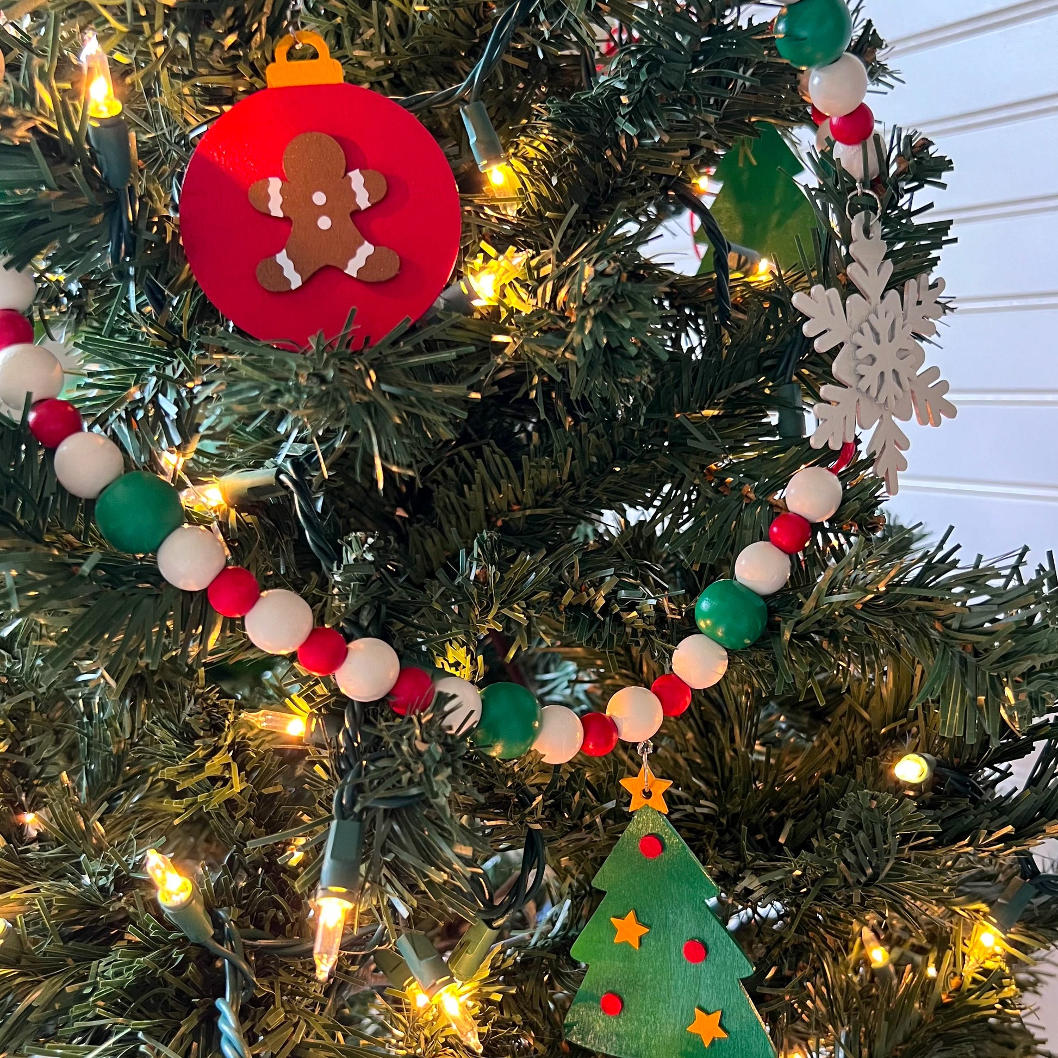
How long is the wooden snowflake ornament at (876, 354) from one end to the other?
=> 8.0 cm
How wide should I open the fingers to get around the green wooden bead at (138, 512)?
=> 2.1 cm
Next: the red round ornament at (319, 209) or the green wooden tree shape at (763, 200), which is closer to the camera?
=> the red round ornament
